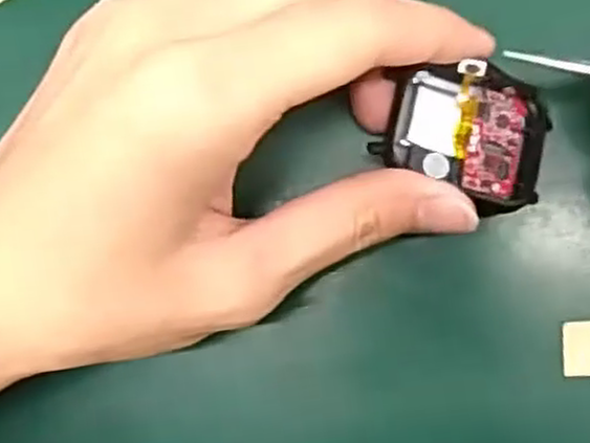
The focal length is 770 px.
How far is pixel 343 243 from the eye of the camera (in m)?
0.20

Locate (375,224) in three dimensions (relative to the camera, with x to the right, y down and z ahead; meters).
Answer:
(0.021, 0.001, 0.201)

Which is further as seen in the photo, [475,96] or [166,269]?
[475,96]

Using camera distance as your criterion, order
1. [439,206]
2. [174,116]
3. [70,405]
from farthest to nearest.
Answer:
[70,405]
[439,206]
[174,116]

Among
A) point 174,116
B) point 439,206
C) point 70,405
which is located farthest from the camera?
point 70,405

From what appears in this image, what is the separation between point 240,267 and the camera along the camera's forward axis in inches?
7.53

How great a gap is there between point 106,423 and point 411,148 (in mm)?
133

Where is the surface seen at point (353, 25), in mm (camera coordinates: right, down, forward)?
(13, -45, 183)

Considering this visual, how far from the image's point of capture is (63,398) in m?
0.24

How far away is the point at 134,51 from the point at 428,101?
84 millimetres

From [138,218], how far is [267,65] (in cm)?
4.5

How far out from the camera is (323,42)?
0.18 meters

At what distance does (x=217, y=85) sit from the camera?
170 mm

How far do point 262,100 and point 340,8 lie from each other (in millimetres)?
29

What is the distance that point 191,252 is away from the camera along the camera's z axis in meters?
0.19

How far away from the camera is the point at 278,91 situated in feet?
0.58

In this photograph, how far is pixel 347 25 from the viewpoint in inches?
7.21

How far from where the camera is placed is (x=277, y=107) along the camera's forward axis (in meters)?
0.18

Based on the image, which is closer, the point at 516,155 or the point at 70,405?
the point at 516,155

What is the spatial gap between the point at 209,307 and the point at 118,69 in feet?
0.20

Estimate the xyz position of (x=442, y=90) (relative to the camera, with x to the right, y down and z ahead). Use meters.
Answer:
(0.040, -0.036, 0.219)

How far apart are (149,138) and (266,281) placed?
0.157 ft
